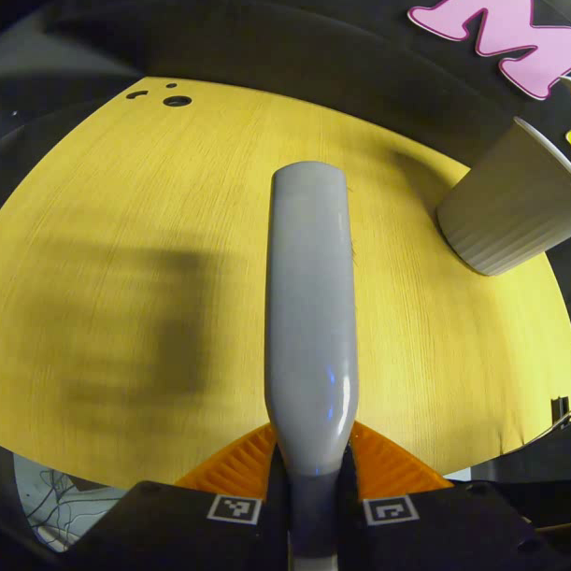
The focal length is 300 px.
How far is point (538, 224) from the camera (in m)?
0.317
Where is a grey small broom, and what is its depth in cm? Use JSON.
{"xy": [309, 319], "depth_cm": 10.9}
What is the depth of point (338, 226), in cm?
12.4
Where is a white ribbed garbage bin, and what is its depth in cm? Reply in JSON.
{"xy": [517, 203], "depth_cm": 32.6}
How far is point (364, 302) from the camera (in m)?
0.342
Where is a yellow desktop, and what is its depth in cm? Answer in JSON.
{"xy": [92, 254], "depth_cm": 24.8}
